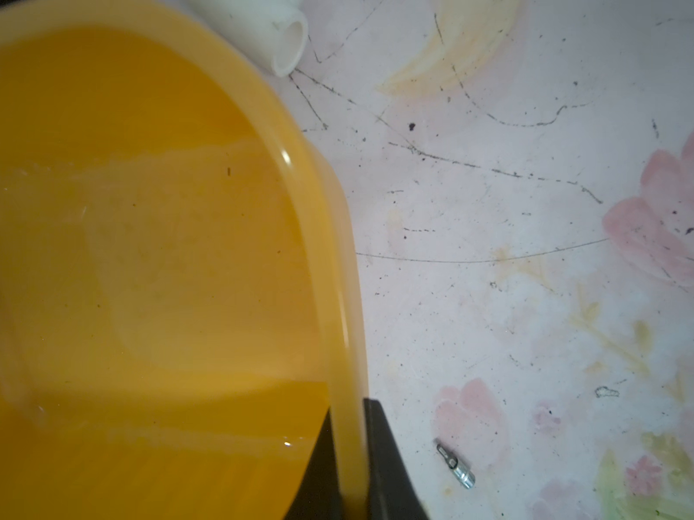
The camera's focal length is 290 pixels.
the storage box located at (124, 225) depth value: 13 cm
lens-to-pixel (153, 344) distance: 14 cm
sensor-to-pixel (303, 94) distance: 19 cm
